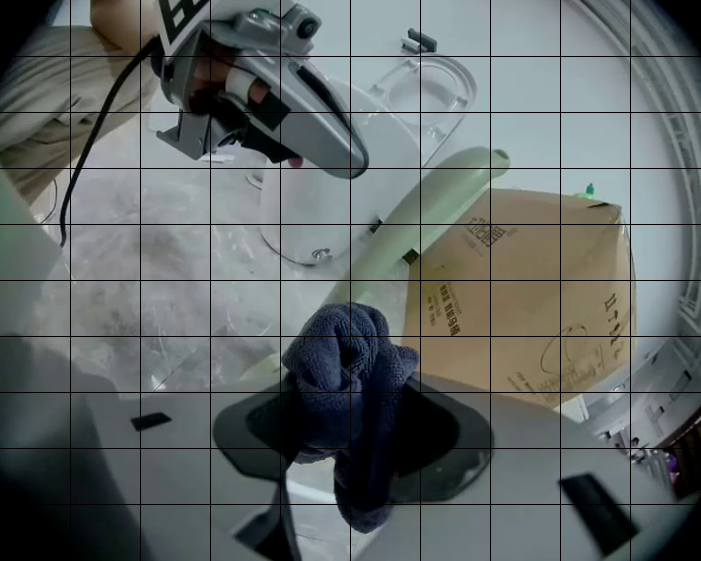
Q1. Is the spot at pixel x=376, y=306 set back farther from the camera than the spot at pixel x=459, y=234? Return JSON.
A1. {"result": false}

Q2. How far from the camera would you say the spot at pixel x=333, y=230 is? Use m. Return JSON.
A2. {"result_m": 0.450}

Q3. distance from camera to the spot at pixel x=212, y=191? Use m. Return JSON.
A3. {"result_m": 0.487}

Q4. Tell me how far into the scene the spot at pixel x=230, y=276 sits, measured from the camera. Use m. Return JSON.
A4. {"result_m": 0.362}

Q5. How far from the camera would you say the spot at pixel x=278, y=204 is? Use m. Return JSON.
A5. {"result_m": 0.400}

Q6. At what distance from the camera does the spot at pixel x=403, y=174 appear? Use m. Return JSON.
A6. {"result_m": 0.377}

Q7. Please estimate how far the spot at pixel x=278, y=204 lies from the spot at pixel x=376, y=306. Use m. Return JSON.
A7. {"result_m": 0.436}

